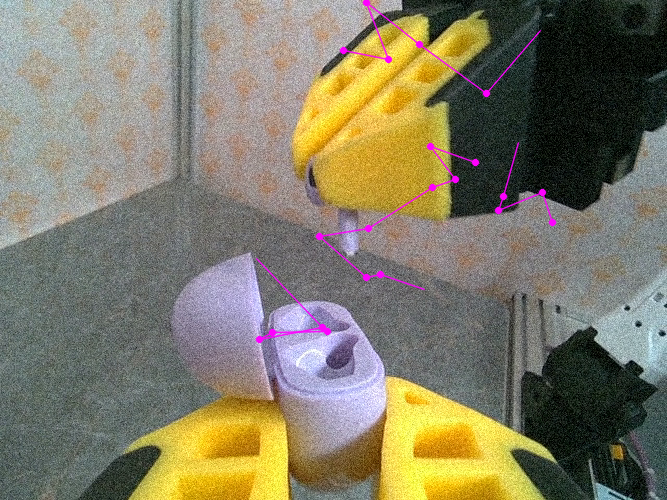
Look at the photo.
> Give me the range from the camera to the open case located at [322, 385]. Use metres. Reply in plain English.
From the lens, the open case located at [322, 385] is about 0.069 metres away.
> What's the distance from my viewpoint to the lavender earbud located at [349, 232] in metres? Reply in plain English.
By my estimate, the lavender earbud located at [349, 232] is 0.127 metres from the camera.
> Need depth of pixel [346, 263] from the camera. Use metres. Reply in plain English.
The depth of pixel [346, 263] is 0.715 metres.
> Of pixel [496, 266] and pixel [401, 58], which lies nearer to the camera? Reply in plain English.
For pixel [496, 266] versus pixel [401, 58], closer to the camera is pixel [401, 58].
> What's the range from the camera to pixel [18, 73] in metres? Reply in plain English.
From the viewpoint of this photo, pixel [18, 73] is 0.545 metres away.
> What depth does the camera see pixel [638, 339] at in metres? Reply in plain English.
Pixel [638, 339] appears at a camera distance of 0.369 metres.
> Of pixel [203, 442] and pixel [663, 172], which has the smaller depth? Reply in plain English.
Between pixel [663, 172] and pixel [203, 442], the nearer to the camera turns out to be pixel [203, 442].
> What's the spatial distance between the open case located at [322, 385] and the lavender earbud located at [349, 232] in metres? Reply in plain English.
The lavender earbud located at [349, 232] lies at a distance from the open case located at [322, 385] of about 0.065 metres.
